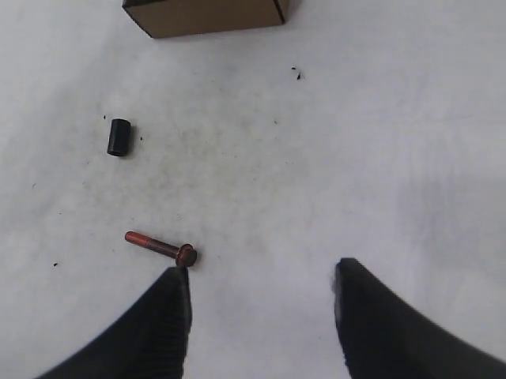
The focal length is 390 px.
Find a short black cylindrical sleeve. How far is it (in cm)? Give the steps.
Position in the image: (119, 136)
Edge pixels: (117, 155), (122, 119)
Size in pixels = sqrt((122 - 117)^2 + (155 - 119)^2) = 36 px
Real size: about 3.6 cm
Distance from the camera = focal length * real size / size in pixels = 390 * 3.6 / 36 = 39.0 cm
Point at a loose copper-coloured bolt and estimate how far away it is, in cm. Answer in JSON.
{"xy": [160, 247], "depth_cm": 33.7}
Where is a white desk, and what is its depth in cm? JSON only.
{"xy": [395, 118], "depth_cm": 31.4}
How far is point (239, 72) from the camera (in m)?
0.377
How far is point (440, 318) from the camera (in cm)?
26.5
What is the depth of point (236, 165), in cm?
34.9
